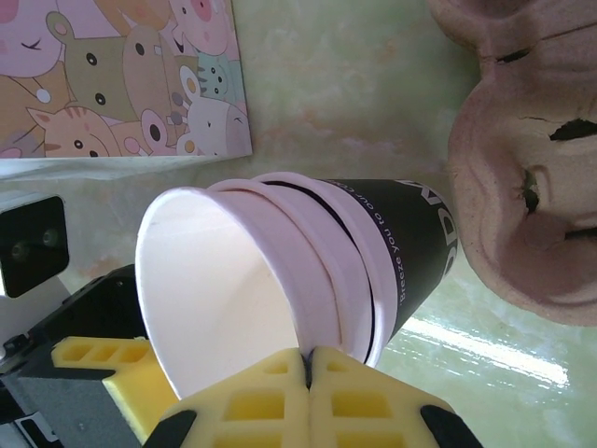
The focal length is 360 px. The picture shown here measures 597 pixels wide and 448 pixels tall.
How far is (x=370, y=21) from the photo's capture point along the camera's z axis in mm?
220

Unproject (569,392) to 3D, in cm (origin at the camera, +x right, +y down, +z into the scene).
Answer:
(15.3, 9.6, 20.5)

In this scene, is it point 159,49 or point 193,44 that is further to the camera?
point 193,44

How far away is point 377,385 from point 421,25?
207mm

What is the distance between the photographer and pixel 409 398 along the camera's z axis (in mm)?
65

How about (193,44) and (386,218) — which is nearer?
(386,218)

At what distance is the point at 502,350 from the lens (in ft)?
0.715

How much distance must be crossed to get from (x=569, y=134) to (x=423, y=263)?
97mm

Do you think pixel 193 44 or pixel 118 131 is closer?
pixel 118 131

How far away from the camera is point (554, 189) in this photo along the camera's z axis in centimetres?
16.8

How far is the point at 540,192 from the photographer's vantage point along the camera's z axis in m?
0.169

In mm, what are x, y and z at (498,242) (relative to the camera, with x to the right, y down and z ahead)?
(82, 7, 150)

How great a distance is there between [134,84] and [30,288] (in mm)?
112

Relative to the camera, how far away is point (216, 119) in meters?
0.239

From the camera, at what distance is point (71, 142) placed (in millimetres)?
155

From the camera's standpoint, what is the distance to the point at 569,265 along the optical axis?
151 millimetres

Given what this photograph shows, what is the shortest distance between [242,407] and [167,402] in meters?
0.093

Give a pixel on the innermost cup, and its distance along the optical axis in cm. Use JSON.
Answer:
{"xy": [224, 280], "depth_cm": 15.8}
